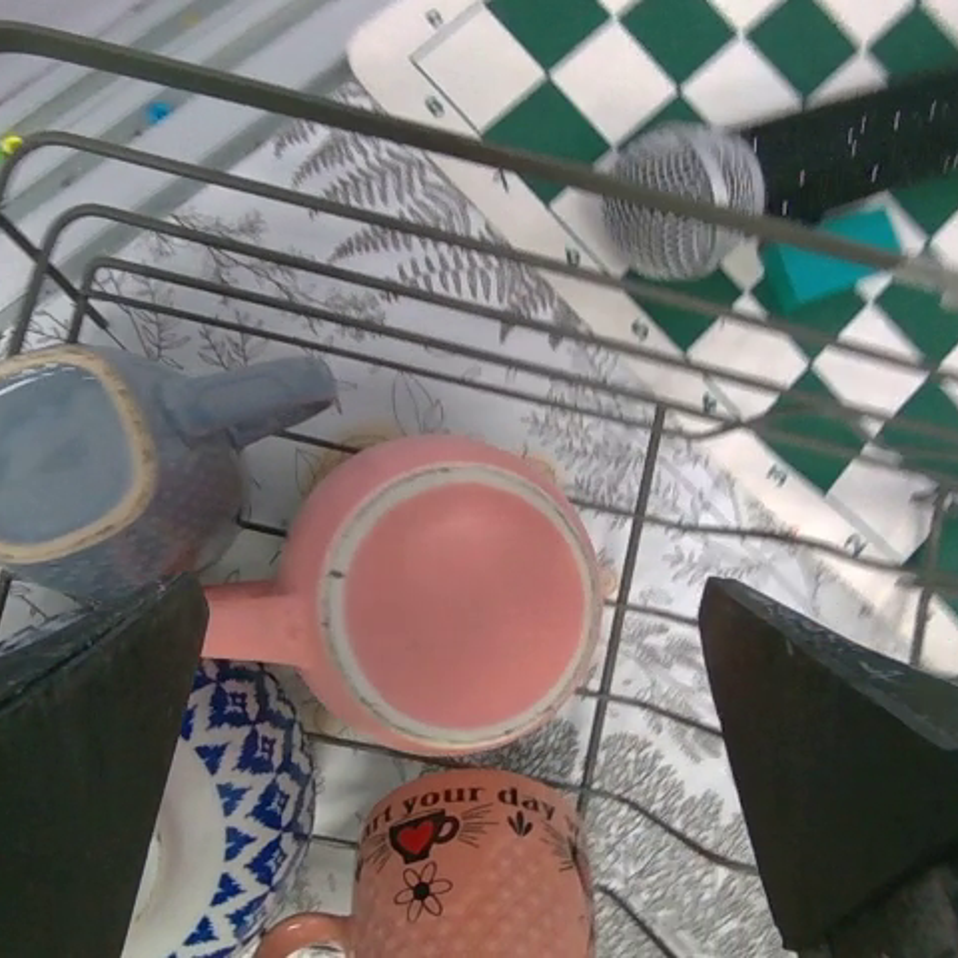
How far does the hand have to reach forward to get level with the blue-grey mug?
About 1.6 inches.

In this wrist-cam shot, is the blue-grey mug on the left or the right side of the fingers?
Left.

